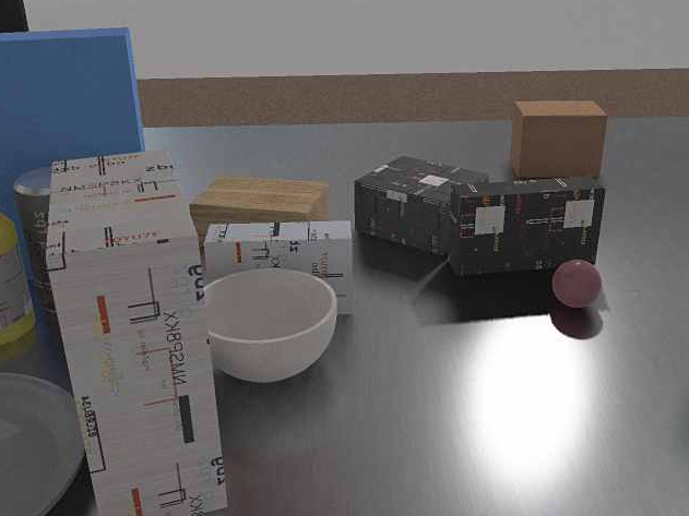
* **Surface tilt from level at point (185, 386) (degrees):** 90
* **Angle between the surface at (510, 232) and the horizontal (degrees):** 90
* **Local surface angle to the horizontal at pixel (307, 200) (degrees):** 1
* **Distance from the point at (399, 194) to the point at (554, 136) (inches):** 11
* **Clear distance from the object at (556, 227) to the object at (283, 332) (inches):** 6
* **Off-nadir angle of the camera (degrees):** 63
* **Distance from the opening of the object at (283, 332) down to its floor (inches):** 2
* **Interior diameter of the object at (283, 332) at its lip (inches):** 4
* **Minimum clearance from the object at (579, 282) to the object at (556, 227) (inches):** 2
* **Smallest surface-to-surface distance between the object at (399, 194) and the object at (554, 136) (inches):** 6
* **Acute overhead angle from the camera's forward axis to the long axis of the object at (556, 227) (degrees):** 83
